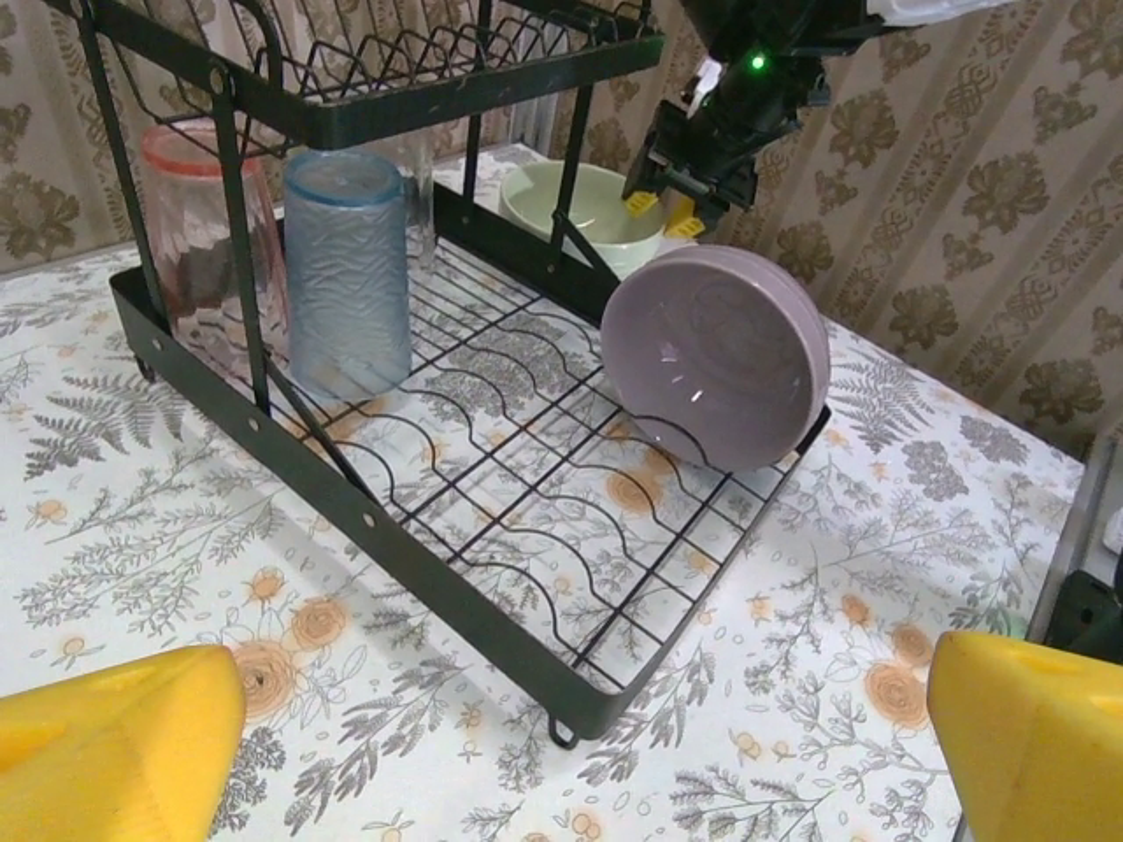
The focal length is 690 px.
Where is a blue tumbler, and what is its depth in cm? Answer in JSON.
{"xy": [344, 200], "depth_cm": 37.5}
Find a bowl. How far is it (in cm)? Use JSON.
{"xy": [715, 349], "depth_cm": 46.5}
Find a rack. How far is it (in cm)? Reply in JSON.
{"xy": [500, 486], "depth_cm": 45.9}
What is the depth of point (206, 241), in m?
0.390
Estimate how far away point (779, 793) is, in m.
0.349
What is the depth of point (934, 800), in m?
0.361
